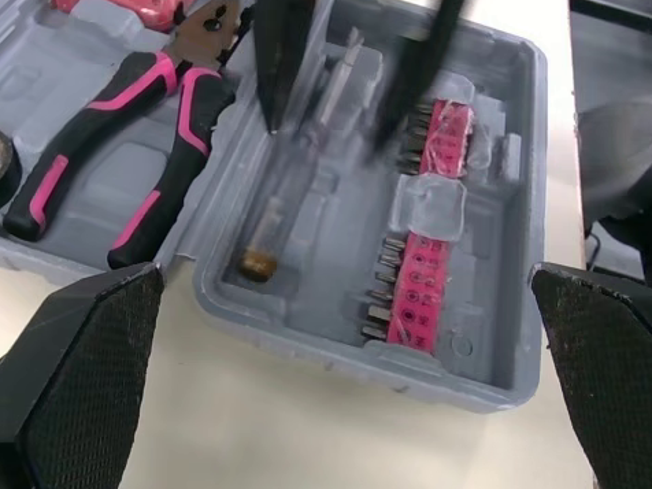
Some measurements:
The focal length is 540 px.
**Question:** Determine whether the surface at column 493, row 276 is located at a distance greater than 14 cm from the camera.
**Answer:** Yep.

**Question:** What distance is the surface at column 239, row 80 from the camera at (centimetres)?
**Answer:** 23.5 cm.

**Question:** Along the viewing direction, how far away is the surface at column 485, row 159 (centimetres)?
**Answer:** 23.3 cm.

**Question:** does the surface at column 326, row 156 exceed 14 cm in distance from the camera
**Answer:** Yep.

